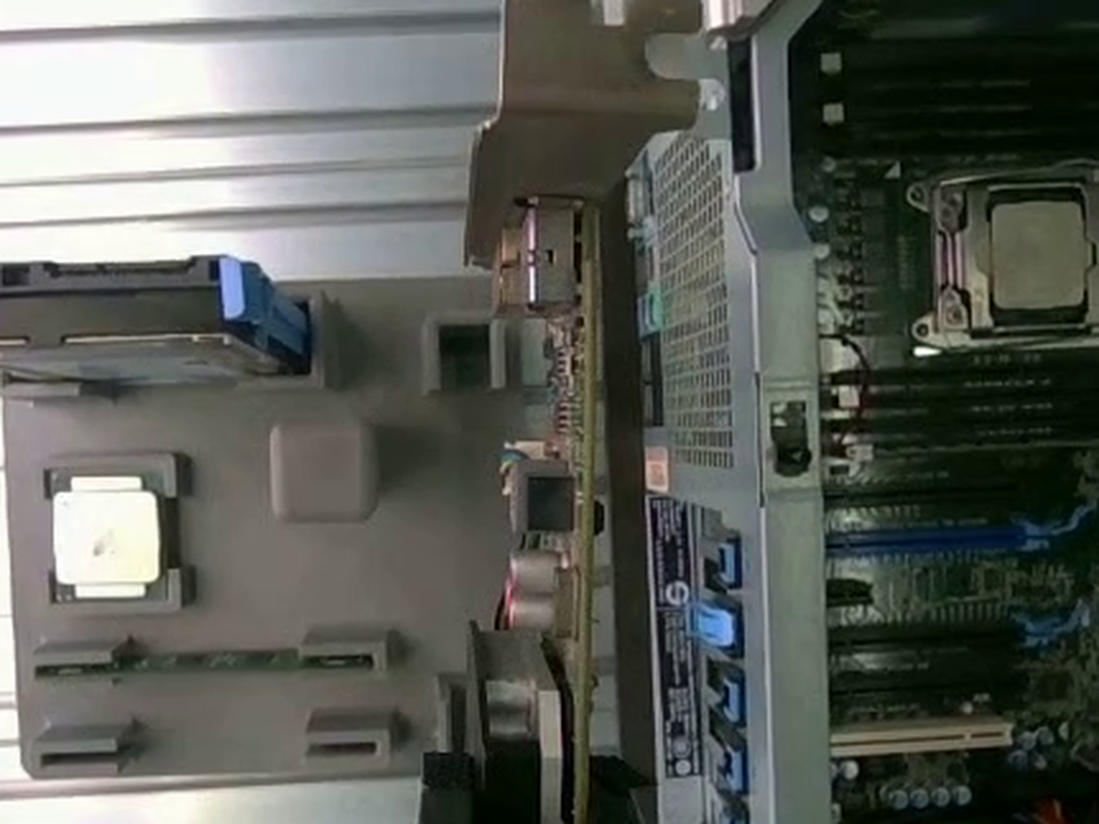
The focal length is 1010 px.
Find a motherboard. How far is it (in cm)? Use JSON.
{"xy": [1051, 223], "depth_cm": 41.0}
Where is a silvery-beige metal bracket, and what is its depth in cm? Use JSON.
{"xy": [546, 149], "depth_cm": 12.5}
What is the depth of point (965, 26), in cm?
40.6
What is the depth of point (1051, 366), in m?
0.418
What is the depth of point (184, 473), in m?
0.422
